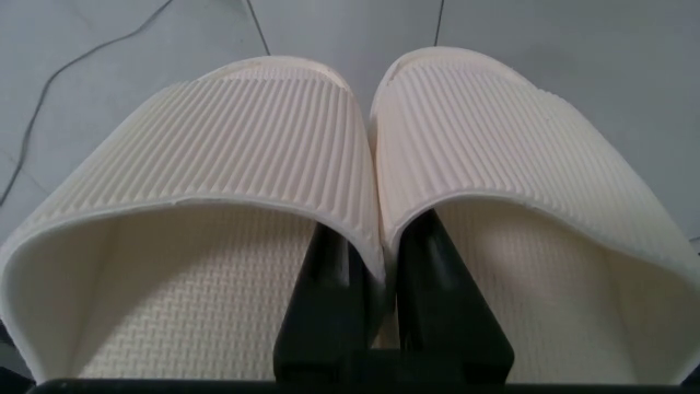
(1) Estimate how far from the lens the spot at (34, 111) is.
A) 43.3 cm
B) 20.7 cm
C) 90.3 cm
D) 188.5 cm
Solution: C
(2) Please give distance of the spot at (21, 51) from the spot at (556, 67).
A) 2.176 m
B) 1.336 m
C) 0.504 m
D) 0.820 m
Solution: B
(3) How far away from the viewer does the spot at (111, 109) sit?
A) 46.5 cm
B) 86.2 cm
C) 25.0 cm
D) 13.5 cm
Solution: B
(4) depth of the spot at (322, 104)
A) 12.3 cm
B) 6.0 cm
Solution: A
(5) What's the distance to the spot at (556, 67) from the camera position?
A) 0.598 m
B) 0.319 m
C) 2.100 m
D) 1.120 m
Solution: B
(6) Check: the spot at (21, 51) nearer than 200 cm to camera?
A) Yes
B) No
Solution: A
